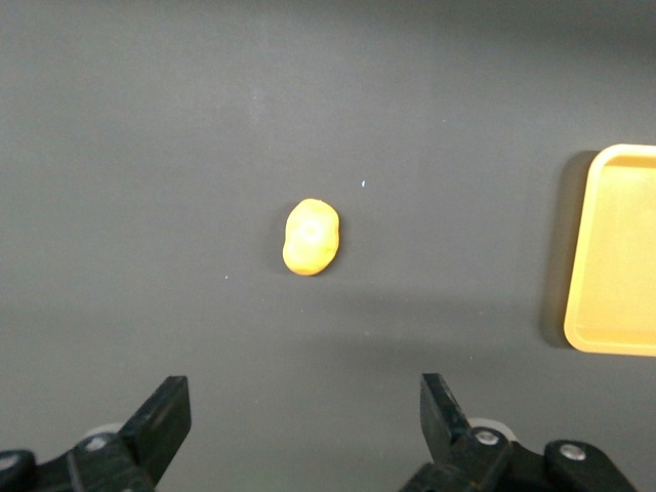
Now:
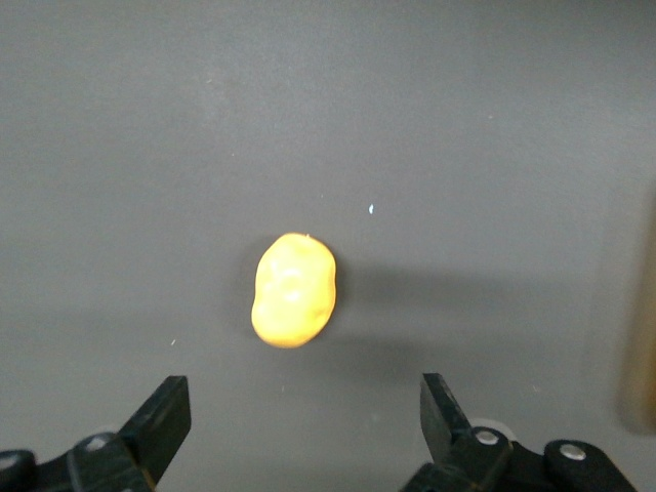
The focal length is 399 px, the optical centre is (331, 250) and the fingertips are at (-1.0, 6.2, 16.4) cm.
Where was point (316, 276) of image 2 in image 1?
[326, 225]
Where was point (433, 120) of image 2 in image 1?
[405, 123]
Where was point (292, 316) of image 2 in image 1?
[310, 251]
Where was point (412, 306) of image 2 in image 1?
[392, 251]
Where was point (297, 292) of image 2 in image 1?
[314, 236]
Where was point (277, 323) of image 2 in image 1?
[300, 256]
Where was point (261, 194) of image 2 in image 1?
[289, 173]
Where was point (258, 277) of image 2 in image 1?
[287, 226]
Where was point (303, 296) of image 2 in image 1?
[317, 238]
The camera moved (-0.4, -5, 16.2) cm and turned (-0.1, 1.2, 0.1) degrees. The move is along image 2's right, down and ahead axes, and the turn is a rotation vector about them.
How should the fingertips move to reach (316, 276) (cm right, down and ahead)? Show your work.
Same point in image 1: (326, 225)
Lens distortion: small
Without the rotation = (326, 225) rotated by (0.1, -1.2, -0.1) degrees = (318, 224)
Disparity in y = 224 - 276 = -52 px
Pixels from centre = 224 - 250 = -26 px
Depth = (focal length * move down - pixels from centre * move ahead) / disparity = (399 * (-5) - (-26) * 16.2) / (-52) = (-1995 - (-421.2)) / (-52) = -1573.8 / (-52) = 30.3 cm
Right of the camera = (x - centre x) * depth / focal length = (316 - 331) * 30.3 / 399 = -1.1 cm
Down from the camera = (y - centre y) * depth / focal length = (276 - 250) * 30.3 / 399 = 2.0 cm
Offset = (right, down, depth) - fingertips = (-1.1, 2.0, 30.3) - (-1.0, 6.2, 16.4) = (-0.1, -4.2, 13.9) cm
Between the fingers? no
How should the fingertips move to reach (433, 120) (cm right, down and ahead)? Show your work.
Same point in image 1: (405, 123)
Lens distortion: small
Without the rotation = (405, 123) rotated by (0.1, -1.2, -0.1) degrees = (396, 123)
Disparity in x = 396 - 433 = -37 px
Pixels from centre = 396 - 331 = 65 px
Depth = (focal length * move right - pixels from centre * move ahead) / disparity = (399 * (-0.4) - 65 * 16.2) / (-37) = (-159.6 - 1053) / (-37) = -1212.6 / (-37) = 32.8 cm
Right of the camera = (x - centre x) * depth / focal length = (433 - 331) * 32.8 / 399 = 8.4 cm
Down from the camera = (y - centre y) * depth / focal length = (120 - 250) * 32.8 / 399 = -10.7 cm
Offset = (right, down, depth) - fingertips = (8.4, -10.7, 32.8) - (-1.0, 6.2, 16.4) = (9.4, -16.9, 16.4) cm
Between the fingers? no
